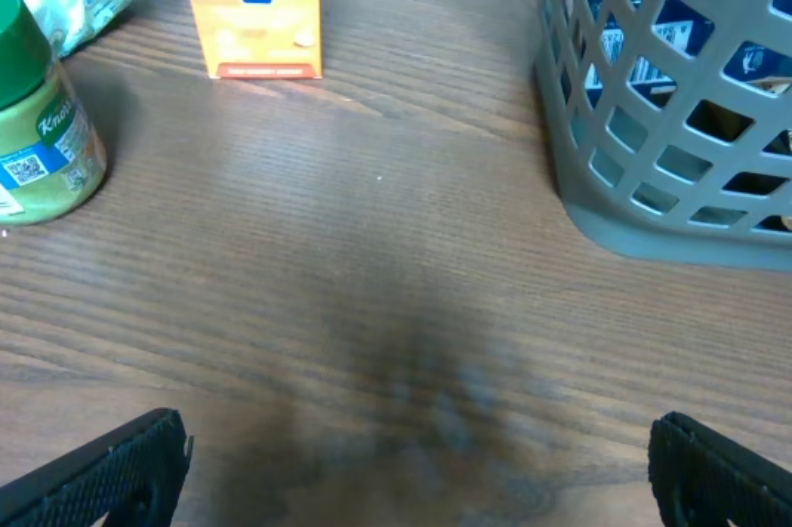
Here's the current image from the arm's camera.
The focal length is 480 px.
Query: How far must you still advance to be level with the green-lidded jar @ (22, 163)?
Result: 4.7 inches
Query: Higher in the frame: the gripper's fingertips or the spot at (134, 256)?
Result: the spot at (134, 256)
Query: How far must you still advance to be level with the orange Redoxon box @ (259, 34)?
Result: 9.0 inches
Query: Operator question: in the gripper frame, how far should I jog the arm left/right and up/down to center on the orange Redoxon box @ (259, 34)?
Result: left: 3.5 inches; up: 2.8 inches
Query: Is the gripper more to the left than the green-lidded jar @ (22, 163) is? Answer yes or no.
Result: no
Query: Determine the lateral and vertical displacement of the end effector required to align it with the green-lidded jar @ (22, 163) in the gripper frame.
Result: left: 6.3 inches; up: 1.0 inches
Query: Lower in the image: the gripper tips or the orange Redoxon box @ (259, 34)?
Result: the gripper tips
